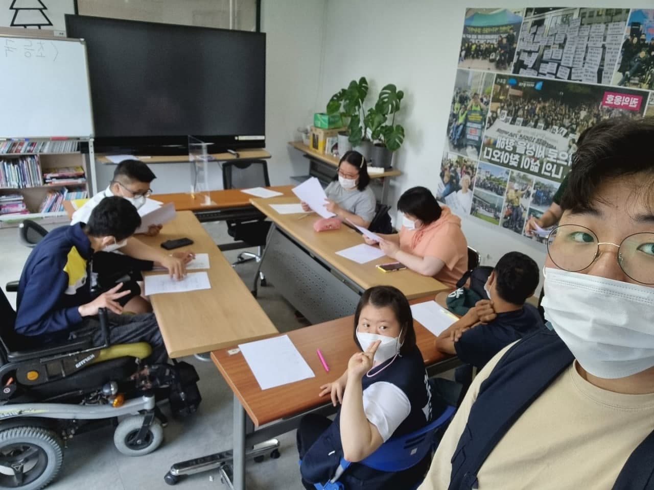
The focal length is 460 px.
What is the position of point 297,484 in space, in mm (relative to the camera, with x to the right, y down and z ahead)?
(-134, 1069, 2037)

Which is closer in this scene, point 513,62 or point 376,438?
point 376,438

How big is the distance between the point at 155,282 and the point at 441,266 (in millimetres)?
1445

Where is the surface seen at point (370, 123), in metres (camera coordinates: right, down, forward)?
(0.44, -1.23, 4.61)

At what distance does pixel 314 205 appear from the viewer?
124 inches

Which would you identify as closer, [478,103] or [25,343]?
[25,343]

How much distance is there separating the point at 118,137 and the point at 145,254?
2.74 metres

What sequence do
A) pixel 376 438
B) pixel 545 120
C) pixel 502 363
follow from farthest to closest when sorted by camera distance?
pixel 545 120 > pixel 376 438 > pixel 502 363

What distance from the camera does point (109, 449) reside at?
2129mm

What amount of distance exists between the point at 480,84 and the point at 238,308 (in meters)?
2.96

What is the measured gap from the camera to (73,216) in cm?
256

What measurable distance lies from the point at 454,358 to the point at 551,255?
1.21m

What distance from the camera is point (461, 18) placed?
3.95m

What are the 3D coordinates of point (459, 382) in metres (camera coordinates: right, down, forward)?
(0.57, 0.59, 1.97)

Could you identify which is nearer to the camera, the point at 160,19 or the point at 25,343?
the point at 25,343

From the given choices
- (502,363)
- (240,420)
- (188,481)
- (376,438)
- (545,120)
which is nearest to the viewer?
(502,363)

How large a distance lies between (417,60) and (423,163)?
0.99 metres

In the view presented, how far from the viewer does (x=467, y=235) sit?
4203mm

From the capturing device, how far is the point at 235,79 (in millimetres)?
4914

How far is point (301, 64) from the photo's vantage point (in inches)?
222

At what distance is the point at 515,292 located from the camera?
5.49 feet

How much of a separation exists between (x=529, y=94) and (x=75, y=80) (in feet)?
12.7

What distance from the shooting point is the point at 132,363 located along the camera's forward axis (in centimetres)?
197
